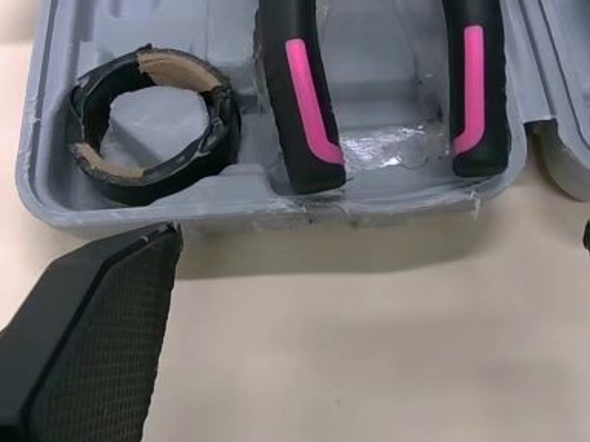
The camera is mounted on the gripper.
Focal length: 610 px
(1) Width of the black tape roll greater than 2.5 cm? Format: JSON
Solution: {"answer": true}
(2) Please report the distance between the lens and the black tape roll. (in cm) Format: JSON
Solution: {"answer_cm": 16.2}
